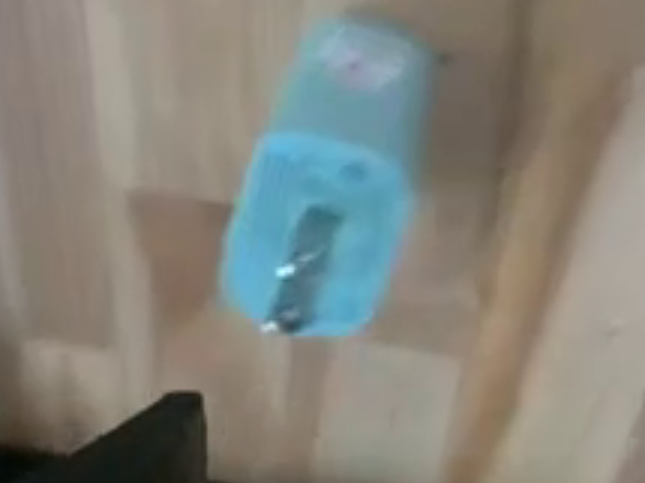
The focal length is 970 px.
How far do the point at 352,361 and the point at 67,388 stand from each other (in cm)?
8.4

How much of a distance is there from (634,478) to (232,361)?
0.11 m

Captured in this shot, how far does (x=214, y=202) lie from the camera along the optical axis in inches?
8.78

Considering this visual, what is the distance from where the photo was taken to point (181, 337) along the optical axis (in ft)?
0.82

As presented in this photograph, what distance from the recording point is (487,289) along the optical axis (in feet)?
0.73

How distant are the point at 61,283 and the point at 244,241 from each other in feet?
0.30

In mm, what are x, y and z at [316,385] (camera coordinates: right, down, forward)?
(-1, 37, 252)

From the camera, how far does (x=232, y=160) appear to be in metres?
0.21

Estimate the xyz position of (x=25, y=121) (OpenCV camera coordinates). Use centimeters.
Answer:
(-6.6, -2.7, 22.1)

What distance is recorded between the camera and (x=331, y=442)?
26.4 centimetres

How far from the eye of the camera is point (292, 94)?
0.18 m

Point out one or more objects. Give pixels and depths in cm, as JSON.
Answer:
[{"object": "light-blue block", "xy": [328, 184], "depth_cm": 16.2}]

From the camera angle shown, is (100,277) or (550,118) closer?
(550,118)

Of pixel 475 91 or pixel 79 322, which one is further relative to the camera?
pixel 79 322

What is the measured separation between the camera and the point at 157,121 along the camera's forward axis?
21.3cm

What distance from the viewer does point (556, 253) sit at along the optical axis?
0.697 ft

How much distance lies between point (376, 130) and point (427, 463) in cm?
12.7
